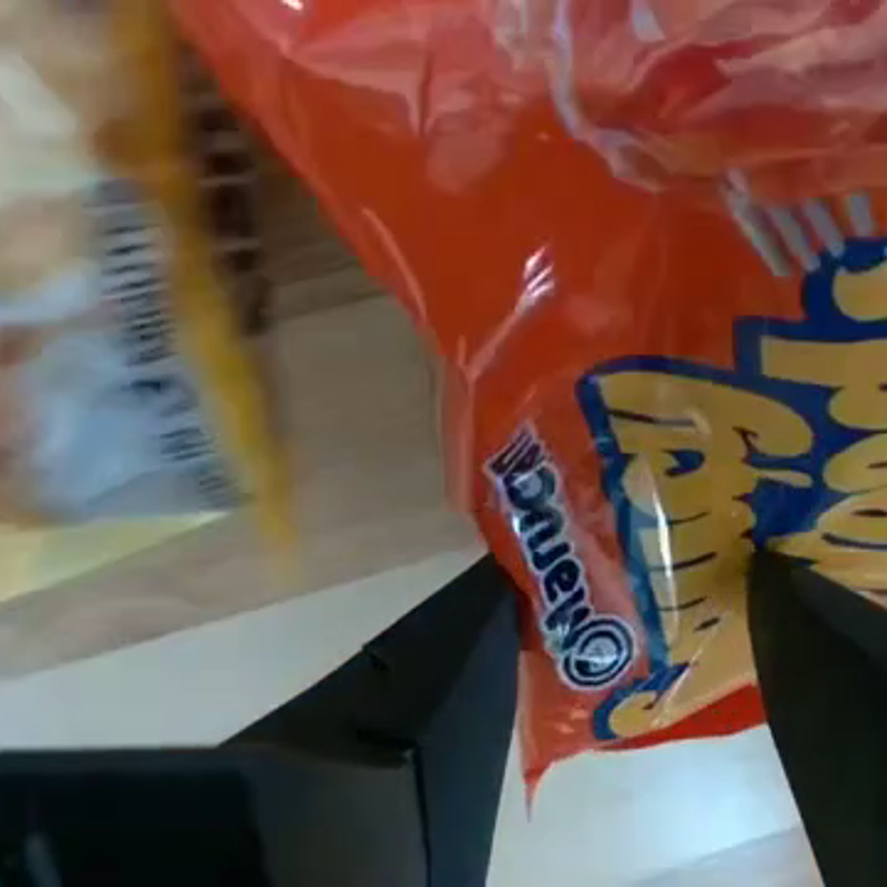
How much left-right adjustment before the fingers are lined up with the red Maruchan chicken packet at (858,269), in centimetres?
Right by 2.2 cm.
